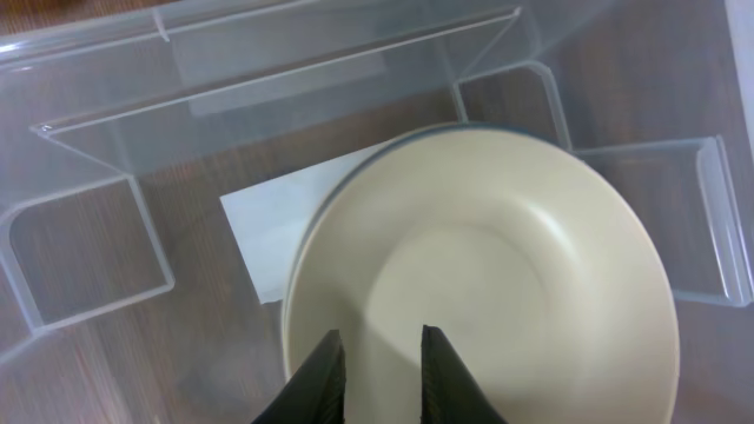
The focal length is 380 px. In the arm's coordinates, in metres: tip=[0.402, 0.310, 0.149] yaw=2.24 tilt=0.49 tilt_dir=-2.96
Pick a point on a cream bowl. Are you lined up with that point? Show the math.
Cream bowl: pixel (495, 283)
Spot straight below the gripper: (323, 279)
Offset right in the picture ≈ 0.111 m
Offset up in the picture ≈ -0.010 m
Picture right, in the arm's axes = (cos(yaw), sin(yaw)) = (cos(2.24), sin(2.24)) = (-0.620, 0.784)
Picture up, in the arm's axes = (-sin(yaw), cos(yaw)) = (-0.784, -0.620)
Move = offset right × picture right + offset up × picture up = 0.111 × (-0.620, 0.784) + (-0.010) × (-0.784, -0.620) = (-0.061, 0.093) m
Target = tip + move = (0.402, 0.310) + (-0.061, 0.093) = (0.341, 0.403) m
Length of the move = √((-0.061)² + 0.093²) = 0.111 m
Lined up (within 0.02 m)? 0.111 ≥ 0.02, so no
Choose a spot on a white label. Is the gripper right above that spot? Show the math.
White label: pixel (265, 218)
Spot straight below the gripper: (323, 279)
Offset right in the picture ≈ -0.031 m
Offset up in the picture ≈ 0.031 m
Picture right, in the arm's axes = (cos(yaw), sin(yaw)) = (cos(2.24), sin(2.24)) = (-0.620, 0.784)
Picture up, in the arm's axes = (-sin(yaw), cos(yaw)) = (-0.784, -0.620)
Move = offset right × picture right + offset up × picture up = -0.031 × (-0.620, 0.784) + 0.031 × (-0.784, -0.620) = (-0.005, -0.044) m
Target = tip + move = (0.402, 0.310) + (-0.005, -0.044) = (0.397, 0.266) m
Length of the move = √((-0.005)² + (-0.044)²) = 0.044 m
Lined up (within 0.02 m)? 0.044 ≥ 0.02, so no
